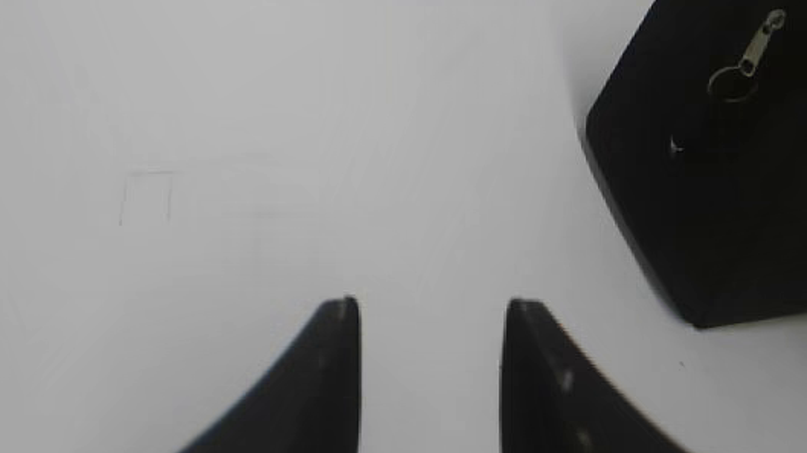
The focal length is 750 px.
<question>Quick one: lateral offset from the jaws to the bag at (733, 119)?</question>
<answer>15.4 cm right</answer>
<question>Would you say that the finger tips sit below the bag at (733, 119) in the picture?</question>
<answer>yes</answer>
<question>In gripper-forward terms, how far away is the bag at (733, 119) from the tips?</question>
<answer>26.0 cm</answer>
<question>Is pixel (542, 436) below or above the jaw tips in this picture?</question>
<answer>below</answer>
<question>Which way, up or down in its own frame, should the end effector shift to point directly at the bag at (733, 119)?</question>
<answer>down</answer>
